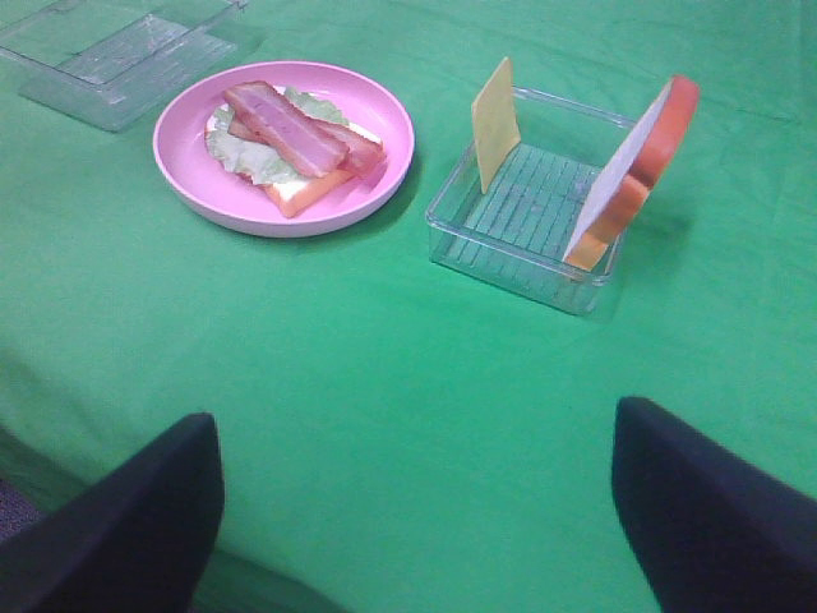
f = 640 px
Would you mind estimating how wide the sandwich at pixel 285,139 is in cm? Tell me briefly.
Best guess: 12.9 centimeters.

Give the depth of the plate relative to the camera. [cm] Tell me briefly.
It's 49.7 centimeters away.

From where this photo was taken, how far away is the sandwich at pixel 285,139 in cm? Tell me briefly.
About 49.6 centimeters.

